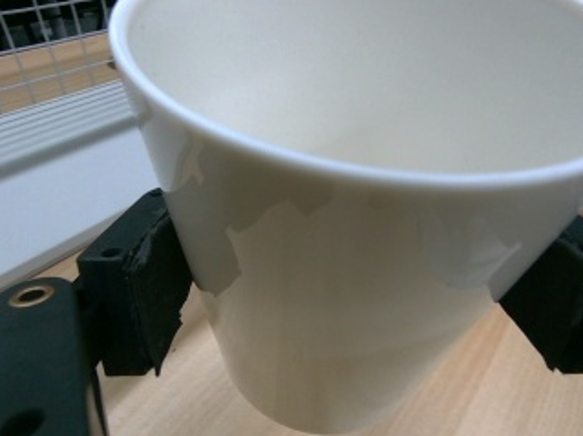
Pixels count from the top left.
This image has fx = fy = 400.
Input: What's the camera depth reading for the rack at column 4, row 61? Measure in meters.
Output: 0.407 metres
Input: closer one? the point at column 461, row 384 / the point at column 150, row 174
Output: the point at column 461, row 384
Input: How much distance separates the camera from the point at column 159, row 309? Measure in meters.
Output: 0.082 metres
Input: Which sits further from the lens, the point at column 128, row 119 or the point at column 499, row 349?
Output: the point at column 128, row 119
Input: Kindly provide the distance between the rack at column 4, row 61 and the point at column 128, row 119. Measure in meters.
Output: 0.191 metres
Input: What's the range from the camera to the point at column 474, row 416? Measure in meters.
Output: 0.198 metres
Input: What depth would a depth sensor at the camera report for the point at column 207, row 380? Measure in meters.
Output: 0.201 metres
